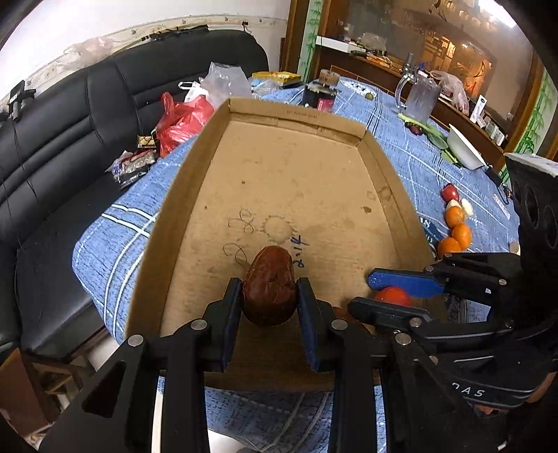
Please compute the straight-line distance between the shallow cardboard tray @ x=195, y=174 and pixel x=281, y=331. (in cm) Roughly is fine. ~14 centimeters
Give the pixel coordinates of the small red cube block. not in frame
Can you see the blue patterned tablecloth? Write 1 for yes and 0 for no. 1
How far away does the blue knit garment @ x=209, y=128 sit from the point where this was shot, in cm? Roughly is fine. can't see any blue knit garment
Locate a wrinkled brown-red date with one point. x=270, y=285
Find a red fruit and give the pixel. x=450, y=192
